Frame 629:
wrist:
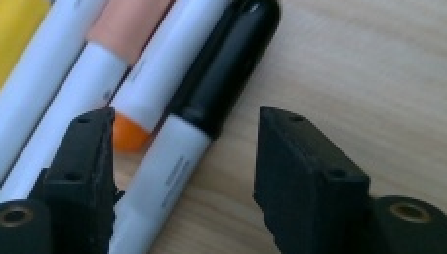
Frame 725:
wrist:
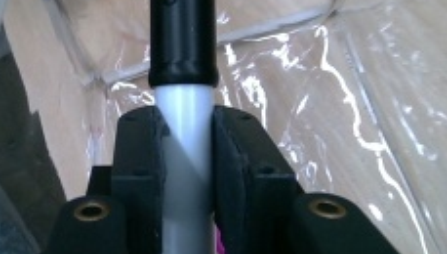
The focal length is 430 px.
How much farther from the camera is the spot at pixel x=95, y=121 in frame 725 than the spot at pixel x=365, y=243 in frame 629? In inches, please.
9.8

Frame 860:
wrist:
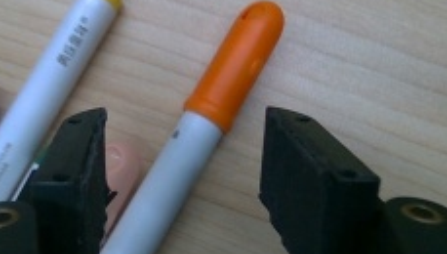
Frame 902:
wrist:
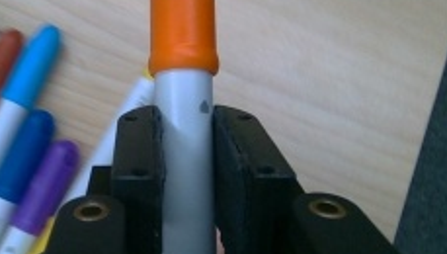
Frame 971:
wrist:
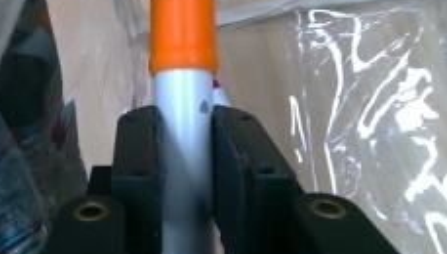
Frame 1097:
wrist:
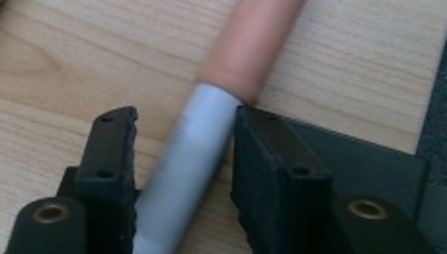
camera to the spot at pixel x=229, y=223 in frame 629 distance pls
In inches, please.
5.2

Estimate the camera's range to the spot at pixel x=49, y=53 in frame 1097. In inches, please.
4.6

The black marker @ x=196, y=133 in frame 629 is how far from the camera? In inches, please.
4.8

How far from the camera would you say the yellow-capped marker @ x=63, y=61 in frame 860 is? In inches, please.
5.2

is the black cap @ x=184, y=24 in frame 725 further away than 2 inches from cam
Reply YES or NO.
YES.

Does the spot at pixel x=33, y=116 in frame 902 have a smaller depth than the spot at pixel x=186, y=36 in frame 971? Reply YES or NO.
NO.

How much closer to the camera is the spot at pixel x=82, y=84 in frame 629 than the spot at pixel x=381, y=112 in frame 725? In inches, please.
8.5

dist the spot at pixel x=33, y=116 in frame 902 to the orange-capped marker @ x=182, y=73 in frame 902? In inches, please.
5.1

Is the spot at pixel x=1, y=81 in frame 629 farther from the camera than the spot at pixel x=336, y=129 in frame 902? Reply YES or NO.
NO.

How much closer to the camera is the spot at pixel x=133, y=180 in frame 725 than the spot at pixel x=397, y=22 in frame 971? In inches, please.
8.6

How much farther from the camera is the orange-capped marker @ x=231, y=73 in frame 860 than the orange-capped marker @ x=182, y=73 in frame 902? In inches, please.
1.5

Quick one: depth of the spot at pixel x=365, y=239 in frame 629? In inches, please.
2.9

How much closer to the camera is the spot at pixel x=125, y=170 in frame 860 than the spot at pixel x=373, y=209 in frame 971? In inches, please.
5.6

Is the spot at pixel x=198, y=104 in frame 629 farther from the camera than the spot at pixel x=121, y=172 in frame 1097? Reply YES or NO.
YES.

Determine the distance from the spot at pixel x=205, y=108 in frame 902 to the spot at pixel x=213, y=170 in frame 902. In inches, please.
0.6

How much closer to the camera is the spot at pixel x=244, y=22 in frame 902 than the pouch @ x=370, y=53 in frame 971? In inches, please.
1.7

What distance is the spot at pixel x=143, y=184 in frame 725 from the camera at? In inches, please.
2.8

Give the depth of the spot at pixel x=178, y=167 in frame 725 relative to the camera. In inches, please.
3.9

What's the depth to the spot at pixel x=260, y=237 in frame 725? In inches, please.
3.0

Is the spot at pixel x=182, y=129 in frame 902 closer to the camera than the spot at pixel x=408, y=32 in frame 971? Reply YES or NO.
YES.

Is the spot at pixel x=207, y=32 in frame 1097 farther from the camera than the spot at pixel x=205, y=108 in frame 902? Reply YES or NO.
YES.

